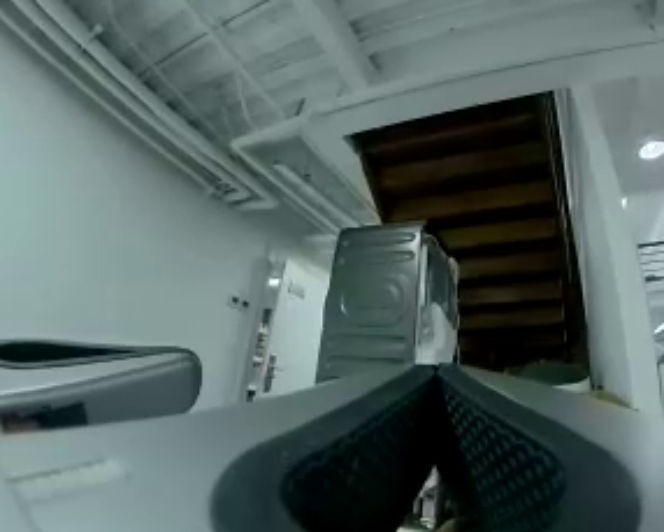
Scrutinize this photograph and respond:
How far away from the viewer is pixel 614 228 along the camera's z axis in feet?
3.425

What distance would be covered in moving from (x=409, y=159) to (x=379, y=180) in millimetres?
269

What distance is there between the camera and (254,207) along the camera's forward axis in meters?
3.053

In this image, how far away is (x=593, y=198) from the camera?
129.1 cm

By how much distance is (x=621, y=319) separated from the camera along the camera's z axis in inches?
38.12

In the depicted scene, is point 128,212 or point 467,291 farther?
point 467,291

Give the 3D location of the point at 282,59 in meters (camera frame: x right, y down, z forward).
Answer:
(-0.355, -1.202, 1.935)

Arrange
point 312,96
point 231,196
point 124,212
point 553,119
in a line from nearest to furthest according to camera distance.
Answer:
point 553,119, point 312,96, point 124,212, point 231,196

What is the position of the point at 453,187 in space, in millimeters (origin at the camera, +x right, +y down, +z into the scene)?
(801, -522, 2214)

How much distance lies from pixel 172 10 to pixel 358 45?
1.114 meters

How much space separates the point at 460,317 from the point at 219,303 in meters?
2.009

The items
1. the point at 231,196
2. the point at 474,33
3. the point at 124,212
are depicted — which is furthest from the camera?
the point at 231,196

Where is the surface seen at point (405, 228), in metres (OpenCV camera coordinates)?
(0.342, -0.174, 1.655)

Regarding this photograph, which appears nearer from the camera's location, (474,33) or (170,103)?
(474,33)

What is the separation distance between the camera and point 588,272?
186.8 centimetres

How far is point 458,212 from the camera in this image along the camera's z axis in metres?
2.230

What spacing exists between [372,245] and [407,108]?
78.8 centimetres

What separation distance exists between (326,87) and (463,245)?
4.640 ft

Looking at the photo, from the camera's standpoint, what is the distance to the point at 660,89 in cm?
282.6

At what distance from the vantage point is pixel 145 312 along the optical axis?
2505mm

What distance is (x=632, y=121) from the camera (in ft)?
11.317

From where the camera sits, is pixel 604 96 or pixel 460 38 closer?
pixel 460 38

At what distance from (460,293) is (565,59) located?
194.2 cm
